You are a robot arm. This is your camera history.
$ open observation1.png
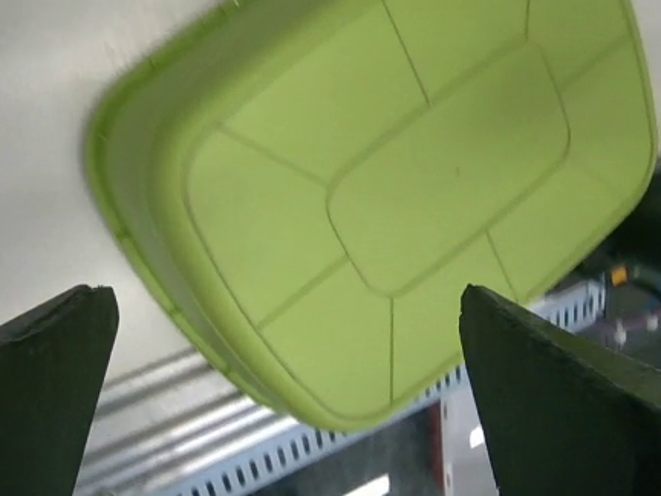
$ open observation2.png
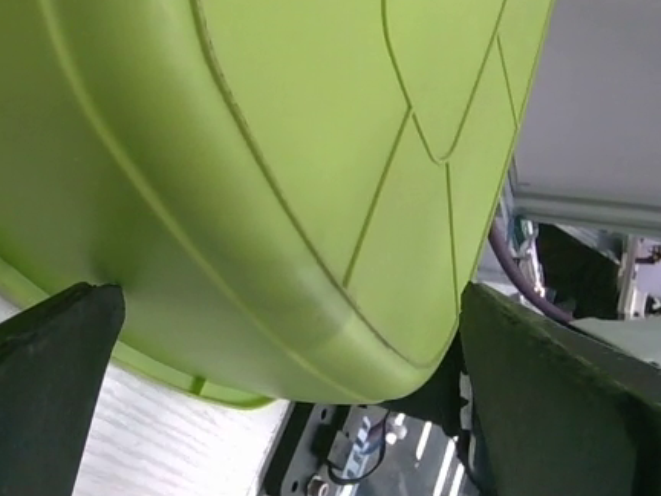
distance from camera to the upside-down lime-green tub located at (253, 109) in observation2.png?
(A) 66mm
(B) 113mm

B

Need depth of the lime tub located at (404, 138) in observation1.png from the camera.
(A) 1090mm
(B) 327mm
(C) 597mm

B

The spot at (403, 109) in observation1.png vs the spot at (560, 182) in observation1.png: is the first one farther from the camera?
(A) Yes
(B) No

B

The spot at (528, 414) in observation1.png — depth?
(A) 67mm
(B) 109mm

B

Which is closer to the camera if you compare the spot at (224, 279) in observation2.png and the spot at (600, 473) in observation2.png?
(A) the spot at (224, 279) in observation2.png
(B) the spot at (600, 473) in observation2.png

B

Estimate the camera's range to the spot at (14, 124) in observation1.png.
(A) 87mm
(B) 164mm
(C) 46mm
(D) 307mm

D

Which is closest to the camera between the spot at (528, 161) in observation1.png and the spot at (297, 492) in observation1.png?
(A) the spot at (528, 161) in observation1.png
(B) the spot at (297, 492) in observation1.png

A

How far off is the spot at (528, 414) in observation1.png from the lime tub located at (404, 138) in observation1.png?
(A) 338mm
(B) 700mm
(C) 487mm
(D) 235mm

D

